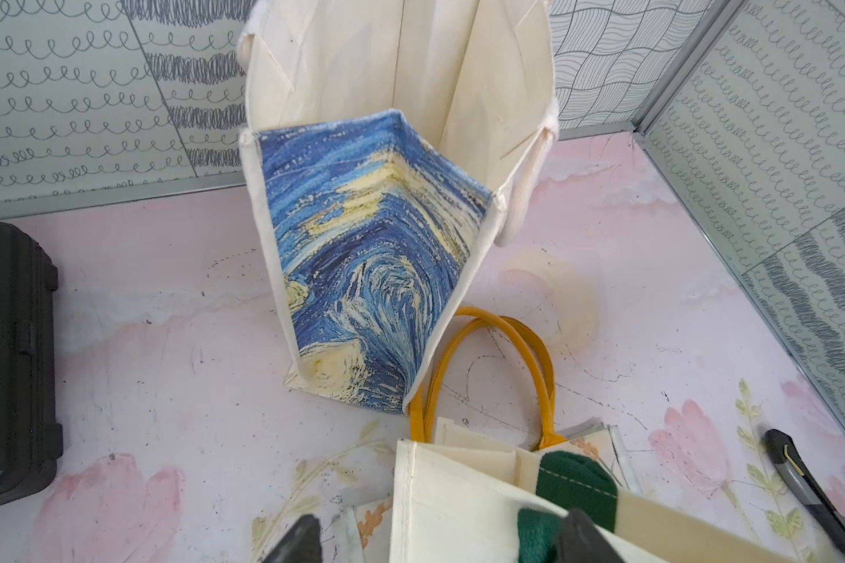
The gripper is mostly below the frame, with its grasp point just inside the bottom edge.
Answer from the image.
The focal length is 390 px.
1. Looking down the gripper's axis, how far ahead of the tips is the strap near (523, 336)?
[A] 30.7 inches
[B] 14.3 inches
B
2. Looking down the gripper's axis, how far ahead of the tips is the bag near (397, 139)?
[A] 4.1 inches
[B] 6.2 inches
[C] 1.7 inches
[D] 2.6 inches
B
3. The strap near (523, 336) on the left side of the tool?
[A] Yes
[B] No
B
4. What is the lateral distance, with direction, from the gripper tips to the bag near (397, 139)?
[A] left 0.9 inches
[B] right 0.9 inches
A
